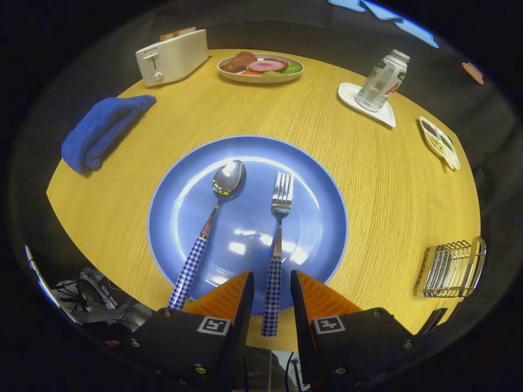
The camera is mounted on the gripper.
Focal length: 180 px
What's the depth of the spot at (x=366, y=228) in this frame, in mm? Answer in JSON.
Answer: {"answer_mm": 191}
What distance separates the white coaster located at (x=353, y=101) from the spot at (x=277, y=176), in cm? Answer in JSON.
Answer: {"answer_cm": 28.3}
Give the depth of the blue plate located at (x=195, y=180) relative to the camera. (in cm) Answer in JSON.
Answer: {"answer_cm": 18.8}
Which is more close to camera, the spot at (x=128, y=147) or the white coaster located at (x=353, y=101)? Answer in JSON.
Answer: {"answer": "spot at (x=128, y=147)"}
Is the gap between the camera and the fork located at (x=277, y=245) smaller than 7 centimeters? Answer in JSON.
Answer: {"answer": false}
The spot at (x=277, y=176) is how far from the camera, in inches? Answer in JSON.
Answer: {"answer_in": 7.9}
